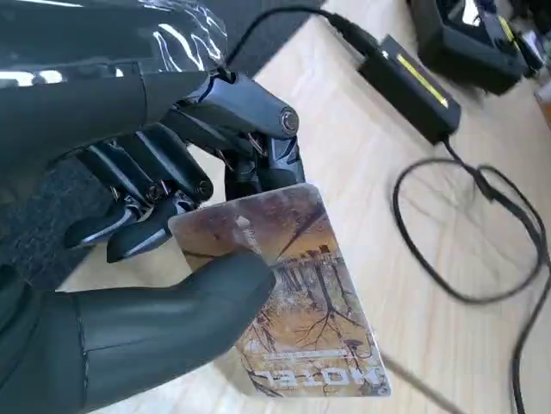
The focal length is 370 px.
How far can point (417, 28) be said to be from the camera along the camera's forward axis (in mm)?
394

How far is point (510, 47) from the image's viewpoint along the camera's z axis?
410 millimetres

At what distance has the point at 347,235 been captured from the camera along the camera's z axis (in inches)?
8.19

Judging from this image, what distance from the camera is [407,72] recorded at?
0.972ft

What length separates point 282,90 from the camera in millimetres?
230

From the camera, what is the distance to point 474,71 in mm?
391
